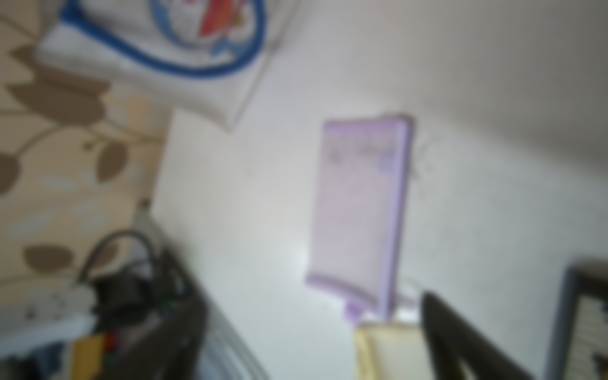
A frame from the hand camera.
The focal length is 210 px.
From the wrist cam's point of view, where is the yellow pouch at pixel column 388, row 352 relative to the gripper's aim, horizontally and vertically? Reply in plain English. The horizontal and vertical correction to target the yellow pouch at pixel column 388, row 352 is 0.089 m right and 0.178 m down.
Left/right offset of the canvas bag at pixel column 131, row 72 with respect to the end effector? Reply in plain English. I need to move sideways to line up with the canvas bag at pixel column 131, row 72, and the move is 0.235 m left.
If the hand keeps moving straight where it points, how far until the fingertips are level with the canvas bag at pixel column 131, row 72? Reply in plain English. Ignoring sideways offset, the canvas bag at pixel column 131, row 72 is ahead of the fingertips along the gripper's axis by 0.246 m.
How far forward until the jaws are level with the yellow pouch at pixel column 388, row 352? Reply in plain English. Along where the gripper points, the separation between its tips and the yellow pouch at pixel column 388, row 352 is 0.076 m.
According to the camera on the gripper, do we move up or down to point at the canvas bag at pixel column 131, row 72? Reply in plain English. From the wrist cam's viewpoint, getting the tool on the canvas bag at pixel column 131, row 72 means going up.
